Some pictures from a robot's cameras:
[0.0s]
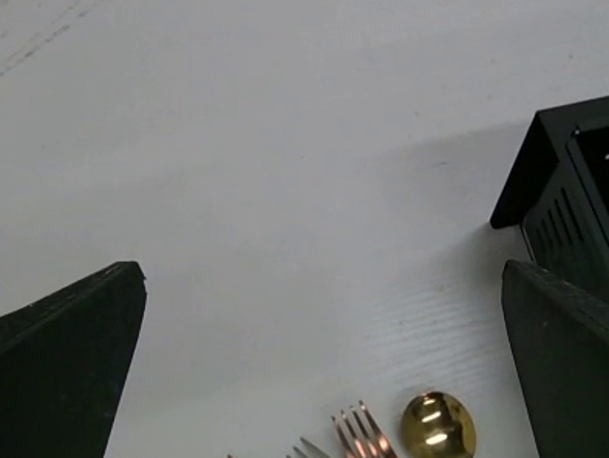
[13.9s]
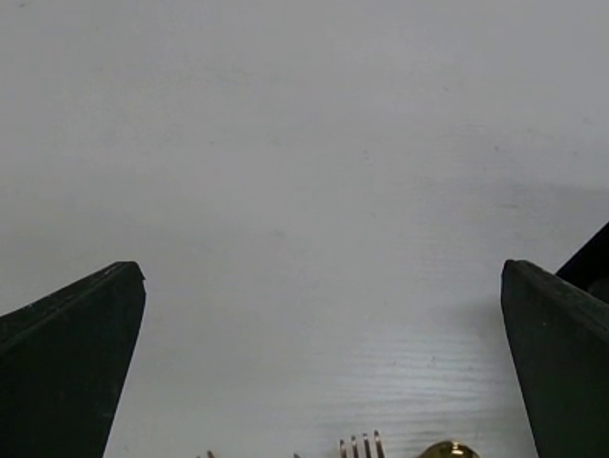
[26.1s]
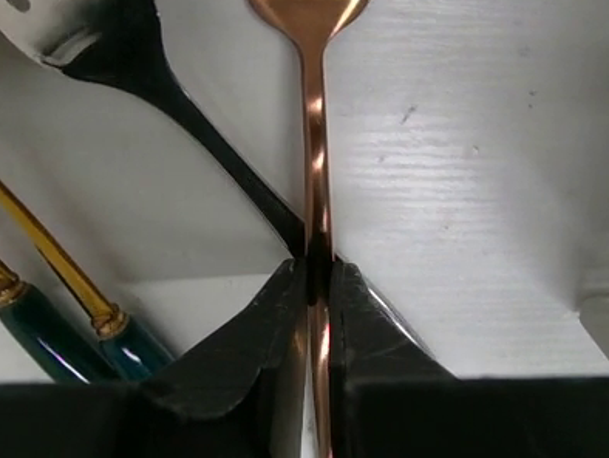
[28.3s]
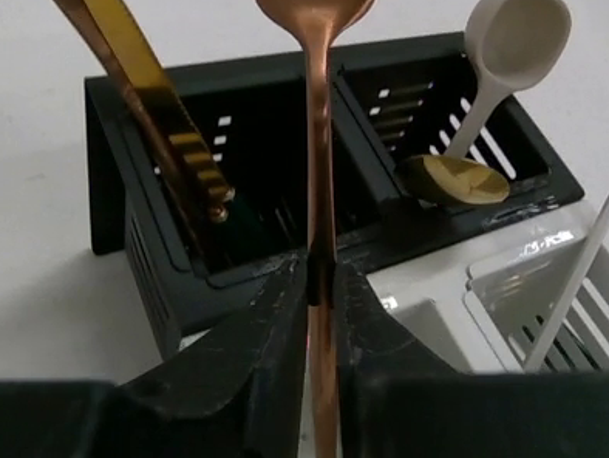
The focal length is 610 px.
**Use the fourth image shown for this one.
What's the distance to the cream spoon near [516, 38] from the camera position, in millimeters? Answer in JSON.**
{"answer_mm": 263}

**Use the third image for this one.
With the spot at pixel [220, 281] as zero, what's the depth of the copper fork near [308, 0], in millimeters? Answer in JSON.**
{"answer_mm": -35}

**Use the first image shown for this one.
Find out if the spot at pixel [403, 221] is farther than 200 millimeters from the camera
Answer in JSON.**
{"answer": true}

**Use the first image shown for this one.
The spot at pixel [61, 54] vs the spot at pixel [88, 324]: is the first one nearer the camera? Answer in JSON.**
{"answer": false}

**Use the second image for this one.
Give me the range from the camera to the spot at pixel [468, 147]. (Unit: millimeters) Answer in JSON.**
{"answer_mm": 396}

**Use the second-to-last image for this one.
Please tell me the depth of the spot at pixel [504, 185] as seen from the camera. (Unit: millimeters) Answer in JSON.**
{"answer_mm": 144}

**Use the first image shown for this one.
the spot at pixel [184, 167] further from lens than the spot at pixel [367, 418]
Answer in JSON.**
{"answer": true}

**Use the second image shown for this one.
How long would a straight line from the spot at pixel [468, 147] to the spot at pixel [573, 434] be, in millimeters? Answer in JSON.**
{"answer_mm": 312}

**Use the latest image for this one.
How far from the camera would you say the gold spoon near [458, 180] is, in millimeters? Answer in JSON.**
{"answer_mm": 212}

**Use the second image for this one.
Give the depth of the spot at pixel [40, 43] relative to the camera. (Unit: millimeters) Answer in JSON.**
{"answer_mm": 420}

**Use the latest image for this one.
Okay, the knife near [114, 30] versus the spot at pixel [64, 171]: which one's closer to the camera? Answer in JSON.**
{"answer": "knife near [114, 30]"}

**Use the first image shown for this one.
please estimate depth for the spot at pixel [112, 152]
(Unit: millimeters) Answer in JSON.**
{"answer_mm": 441}

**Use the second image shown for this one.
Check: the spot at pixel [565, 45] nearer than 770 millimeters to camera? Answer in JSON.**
{"answer": true}

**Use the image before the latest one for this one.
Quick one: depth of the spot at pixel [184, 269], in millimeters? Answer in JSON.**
{"answer_mm": 150}

